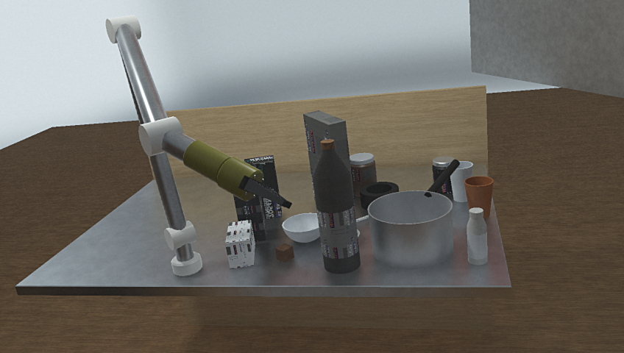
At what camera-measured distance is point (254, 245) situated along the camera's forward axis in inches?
59.72

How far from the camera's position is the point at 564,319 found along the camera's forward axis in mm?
2140

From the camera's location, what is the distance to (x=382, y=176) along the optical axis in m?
1.893

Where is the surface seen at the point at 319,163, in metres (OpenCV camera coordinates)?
(0.017, -0.029, 1.261)

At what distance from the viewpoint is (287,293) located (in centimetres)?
130.6

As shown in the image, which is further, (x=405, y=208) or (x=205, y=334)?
(x=205, y=334)

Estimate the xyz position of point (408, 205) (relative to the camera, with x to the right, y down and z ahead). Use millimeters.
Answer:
(248, 75, 1453)

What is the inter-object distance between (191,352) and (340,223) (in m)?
1.253

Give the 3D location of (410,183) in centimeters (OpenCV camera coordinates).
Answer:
(31.5, 2.2, 180.3)

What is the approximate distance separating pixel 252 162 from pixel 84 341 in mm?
1340

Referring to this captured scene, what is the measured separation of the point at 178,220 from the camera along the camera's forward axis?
137.8cm

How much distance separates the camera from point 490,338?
82.26 inches

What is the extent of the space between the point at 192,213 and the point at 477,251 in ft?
3.019

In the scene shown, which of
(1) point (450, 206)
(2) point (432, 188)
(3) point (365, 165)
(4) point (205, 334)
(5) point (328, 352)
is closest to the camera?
(1) point (450, 206)

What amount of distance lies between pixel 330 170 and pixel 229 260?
14.45 inches

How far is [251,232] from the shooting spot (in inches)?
57.72

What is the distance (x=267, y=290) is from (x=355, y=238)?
9.33 inches

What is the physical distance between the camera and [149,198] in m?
1.988

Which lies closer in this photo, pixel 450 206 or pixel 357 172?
pixel 450 206

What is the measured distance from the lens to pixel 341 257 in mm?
1305

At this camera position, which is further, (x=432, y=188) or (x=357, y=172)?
(x=357, y=172)

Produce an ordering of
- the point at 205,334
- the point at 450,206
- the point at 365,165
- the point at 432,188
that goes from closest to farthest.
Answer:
the point at 450,206 < the point at 432,188 < the point at 365,165 < the point at 205,334

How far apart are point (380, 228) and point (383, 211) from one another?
0.463ft
